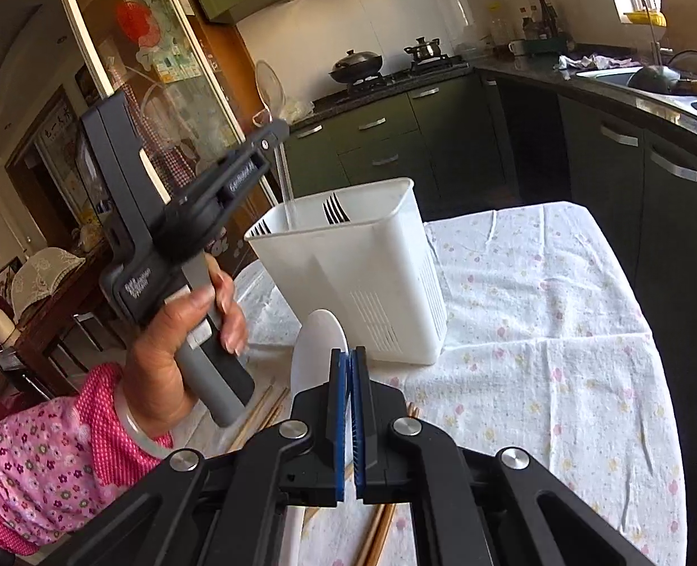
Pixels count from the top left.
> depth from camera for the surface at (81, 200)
Around 2822 mm.
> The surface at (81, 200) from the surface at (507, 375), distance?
Around 4057 mm.
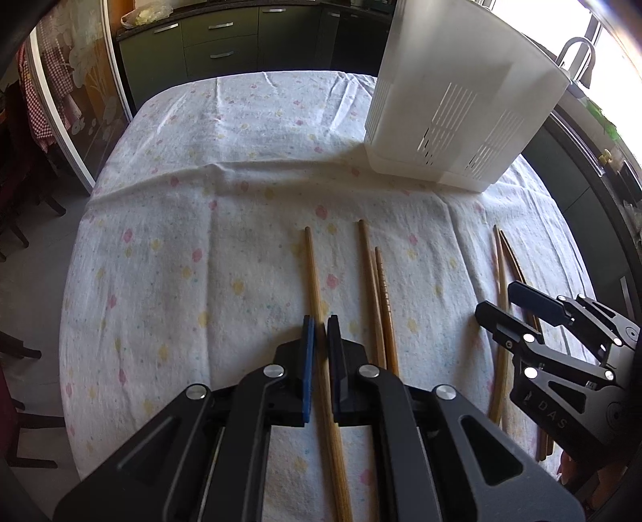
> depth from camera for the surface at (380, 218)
Around 169 mm.
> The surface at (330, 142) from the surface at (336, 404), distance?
Around 203 mm.
